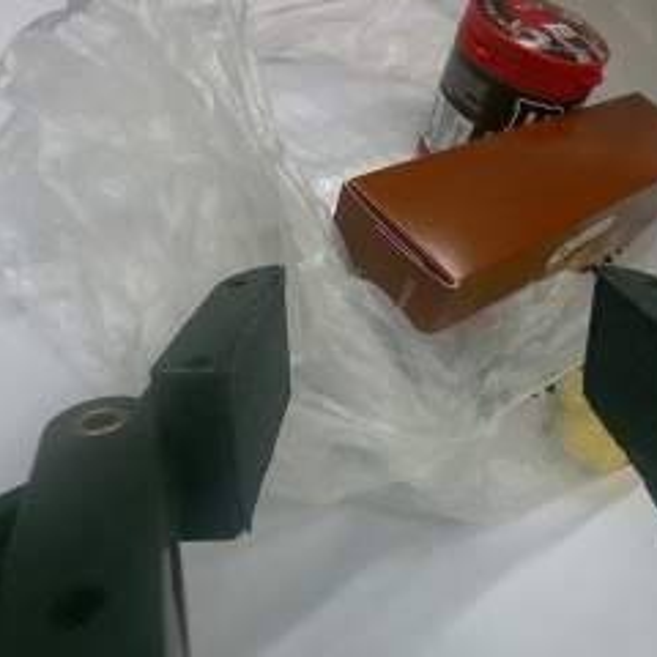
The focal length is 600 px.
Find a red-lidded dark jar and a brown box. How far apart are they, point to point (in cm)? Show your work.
Red-lidded dark jar: pixel (529, 53), depth ≈ 23.2 cm
Brown box: pixel (510, 209), depth ≈ 19.0 cm
Offset in the image plane ≈ 7.1 cm
Depth offset = 23.2 - 19.0 = 4.2 cm
Total distance = sqrt(offset in the image plane^2 + depth offset^2) = sqrt(7.1^2 + 4.2^2) = 8.2 cm
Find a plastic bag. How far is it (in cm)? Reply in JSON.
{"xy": [209, 108], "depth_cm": 12.3}
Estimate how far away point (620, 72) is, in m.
0.314
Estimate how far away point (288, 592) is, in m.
0.150
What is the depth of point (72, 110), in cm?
12.0
